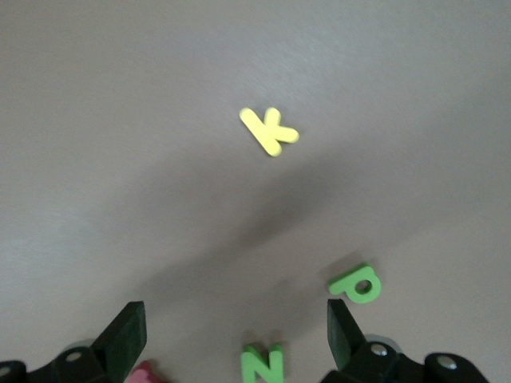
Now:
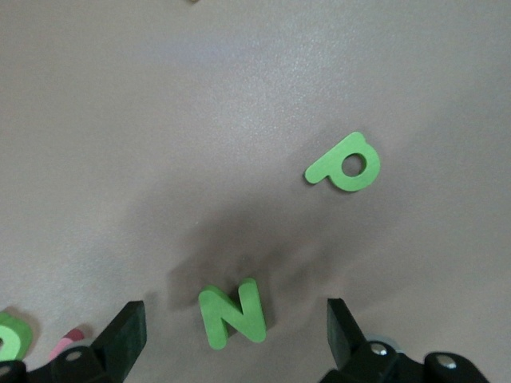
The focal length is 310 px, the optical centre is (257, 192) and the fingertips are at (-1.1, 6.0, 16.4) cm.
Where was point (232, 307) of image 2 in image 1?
[263, 364]
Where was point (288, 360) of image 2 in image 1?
out of view
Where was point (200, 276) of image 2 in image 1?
[241, 338]
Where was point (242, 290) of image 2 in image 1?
[271, 355]
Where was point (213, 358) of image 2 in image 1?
out of view
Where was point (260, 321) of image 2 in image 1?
[280, 374]
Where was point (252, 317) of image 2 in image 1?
[276, 372]
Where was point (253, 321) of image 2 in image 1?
[276, 374]
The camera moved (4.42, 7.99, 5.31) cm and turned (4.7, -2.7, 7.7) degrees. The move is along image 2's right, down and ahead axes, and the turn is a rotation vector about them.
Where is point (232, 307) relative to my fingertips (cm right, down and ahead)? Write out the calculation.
Match in image 1: (263, 364)
Lens distortion: small
With the camera's turn undone = (263, 364) rotated by (-4.7, 2.7, -7.7) degrees = (304, 396)
Disparity in y = 396 - 307 = 89 px
Pixels from centre = 396 - 192 = 204 px
Depth = (focal length · move down - pixels from centre · move ahead) / disparity = (310 · 7.99 - 204 · 5.31) / 89 = (2476.9 - 1083.24) / 89 = 1393.66 / 89 = 15.7 cm
Right of the camera = (x - centre x) · depth / focal length = (232 - 257) · 15.7 / 310 = -1.3 cm
Down from the camera = (y - centre y) · depth / focal length = (307 - 192) · 15.7 / 310 = 5.8 cm
From the fingertips = (right, down, depth) - fingertips = (-1.3, 5.8, 15.7) - (-1.1, 6.0, 16.4) = (-0.2, -0.2, -0.7) cm
Between the fingers? yes
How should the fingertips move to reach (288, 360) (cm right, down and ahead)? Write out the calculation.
Match in image 1: out of view, so can't triangulate
Depth by eye ≈ 16.1 cm
Right of the camera = (x - centre x) · depth / focal length = (288 - 257) · 16.1 / 310 = 1.6 cm
Down from the camera = (y - centre y) · depth / focal length = (360 - 192) · 16.1 / 310 = 8.7 cm
From the fingertips = (right, down, depth) - fingertips = (1.6, 8.7, 16.1) - (-1.1, 6.0, 16.4) = (2.7, 2.7, -0.3) cm
Between the fingers? no
